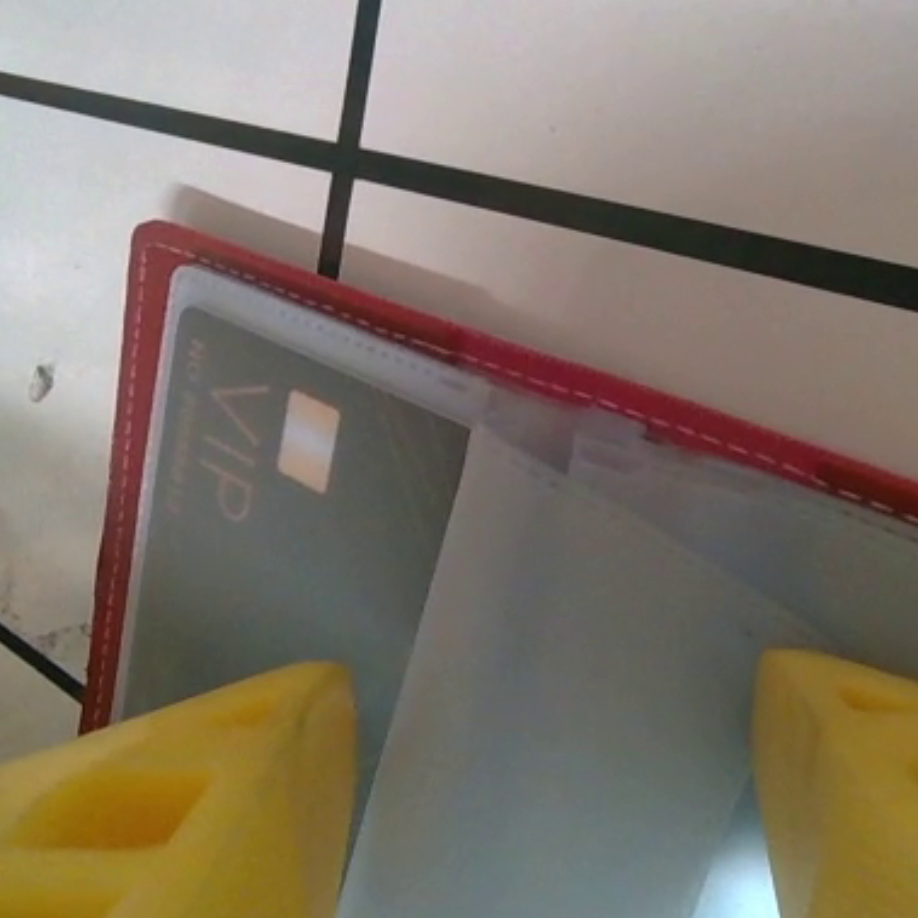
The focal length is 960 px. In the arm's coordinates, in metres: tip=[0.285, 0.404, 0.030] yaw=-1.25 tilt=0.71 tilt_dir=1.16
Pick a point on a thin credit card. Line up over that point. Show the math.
Thin credit card: at (301, 495)
Where the gripper would land: (606, 673)
Offset right in the picture ≈ -0.040 m
Offset up in the picture ≈ 0.017 m
Picture right, in the arm's axes = (cos(yaw), sin(yaw)) = (cos(-1.25), sin(-1.25)) = (0.315, -0.949)
Picture up, in the arm's axes = (-sin(yaw), cos(yaw)) = (0.949, 0.315)
Move = offset right × picture right + offset up × picture up = -0.040 × (0.315, -0.949) + 0.017 × (0.949, 0.315) = (0.004, 0.043) m
New position = tip + move = (0.285, 0.404) + (0.004, 0.043) = (0.289, 0.447) m
Distance to move = √(0.004² + 0.043²) = 0.043 m
Already lined up (within 0.02 m)? 0.043 ≥ 0.02, so no
